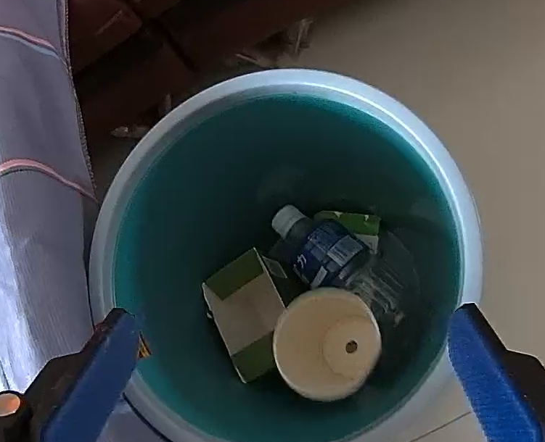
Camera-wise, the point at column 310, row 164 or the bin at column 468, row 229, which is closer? The bin at column 468, row 229, I think.
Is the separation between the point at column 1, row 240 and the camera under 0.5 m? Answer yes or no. Yes.
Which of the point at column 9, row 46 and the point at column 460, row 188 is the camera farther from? The point at column 9, row 46 is more distant.
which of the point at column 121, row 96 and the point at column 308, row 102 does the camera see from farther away The point at column 121, row 96 is further away.
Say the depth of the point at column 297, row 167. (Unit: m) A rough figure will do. About 0.36 m.
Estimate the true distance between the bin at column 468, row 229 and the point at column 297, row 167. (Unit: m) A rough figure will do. I get 0.18 m.
